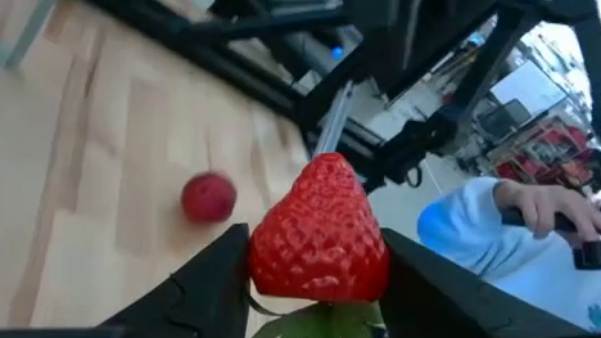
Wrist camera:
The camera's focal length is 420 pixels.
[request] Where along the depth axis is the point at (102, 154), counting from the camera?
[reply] 0.332 metres
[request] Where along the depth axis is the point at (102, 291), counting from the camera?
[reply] 0.263 metres
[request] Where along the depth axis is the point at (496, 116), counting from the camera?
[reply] 4.752 metres
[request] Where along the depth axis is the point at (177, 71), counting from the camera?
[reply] 0.495 metres
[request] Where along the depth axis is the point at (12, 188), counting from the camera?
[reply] 0.259 metres
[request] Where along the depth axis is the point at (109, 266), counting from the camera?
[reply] 0.278 metres
